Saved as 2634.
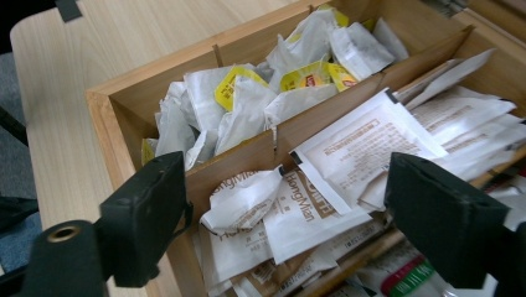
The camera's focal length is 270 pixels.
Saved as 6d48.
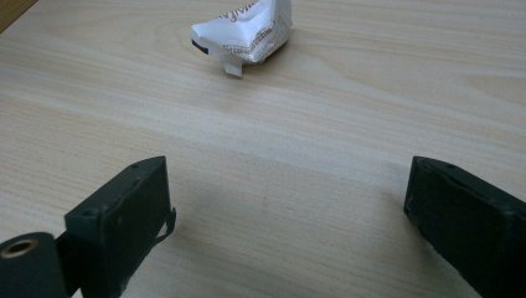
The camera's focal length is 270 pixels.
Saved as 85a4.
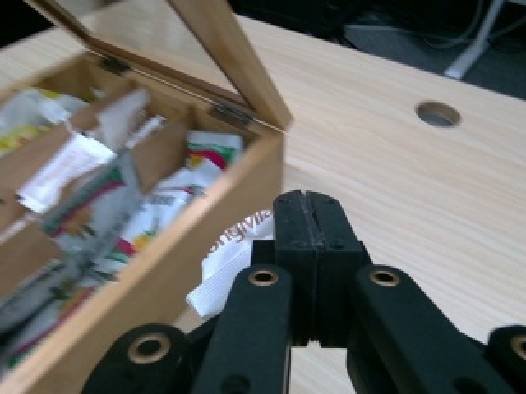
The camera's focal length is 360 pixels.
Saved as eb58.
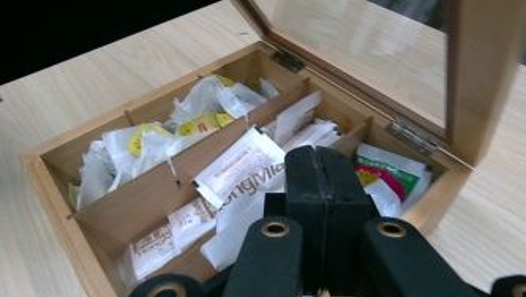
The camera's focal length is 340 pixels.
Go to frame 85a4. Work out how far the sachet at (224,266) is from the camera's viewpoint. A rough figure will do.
approx. 4 inches

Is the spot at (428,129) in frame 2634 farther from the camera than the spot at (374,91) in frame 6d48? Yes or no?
yes

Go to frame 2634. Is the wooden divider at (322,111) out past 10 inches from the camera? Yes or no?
no

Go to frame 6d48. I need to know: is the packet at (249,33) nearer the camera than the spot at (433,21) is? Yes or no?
yes

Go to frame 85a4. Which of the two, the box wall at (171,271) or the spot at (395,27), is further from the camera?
the spot at (395,27)

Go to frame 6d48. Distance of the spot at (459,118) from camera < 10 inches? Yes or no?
yes

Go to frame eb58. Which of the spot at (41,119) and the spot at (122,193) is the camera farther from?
the spot at (41,119)

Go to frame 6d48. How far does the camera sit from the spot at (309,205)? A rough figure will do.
approx. 4 inches

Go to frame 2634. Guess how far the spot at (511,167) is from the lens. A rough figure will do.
approx. 6 inches

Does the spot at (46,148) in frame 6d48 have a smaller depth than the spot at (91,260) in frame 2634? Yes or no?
no

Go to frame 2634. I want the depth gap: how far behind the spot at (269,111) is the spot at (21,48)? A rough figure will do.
approx. 5 inches

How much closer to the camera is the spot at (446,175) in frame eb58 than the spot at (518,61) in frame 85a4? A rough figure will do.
57 inches

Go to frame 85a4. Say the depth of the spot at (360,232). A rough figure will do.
approx. 12 inches

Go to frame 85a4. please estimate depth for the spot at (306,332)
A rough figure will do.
approx. 3 inches

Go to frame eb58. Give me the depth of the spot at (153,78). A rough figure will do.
approx. 17 inches

